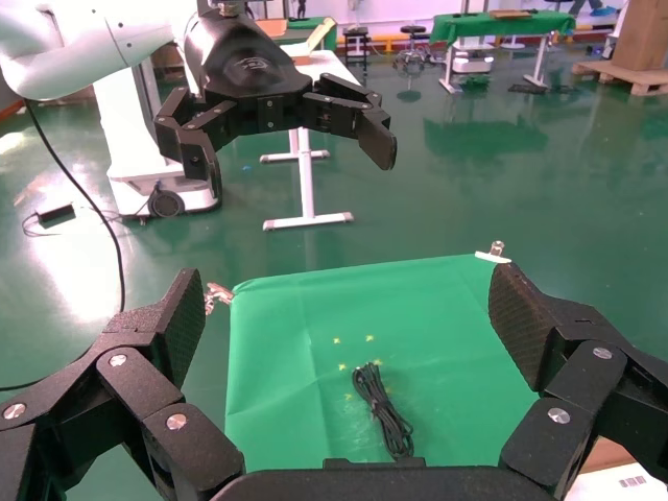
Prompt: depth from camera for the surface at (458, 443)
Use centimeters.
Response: 64.2 cm.

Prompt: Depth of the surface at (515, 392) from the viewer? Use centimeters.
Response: 71.6 cm.

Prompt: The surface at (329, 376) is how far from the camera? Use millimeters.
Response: 741 mm.

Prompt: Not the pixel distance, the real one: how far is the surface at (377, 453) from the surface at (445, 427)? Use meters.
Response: 0.110 m.

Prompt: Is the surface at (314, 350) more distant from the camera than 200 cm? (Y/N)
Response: N.

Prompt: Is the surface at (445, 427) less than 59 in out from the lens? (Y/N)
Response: Y.

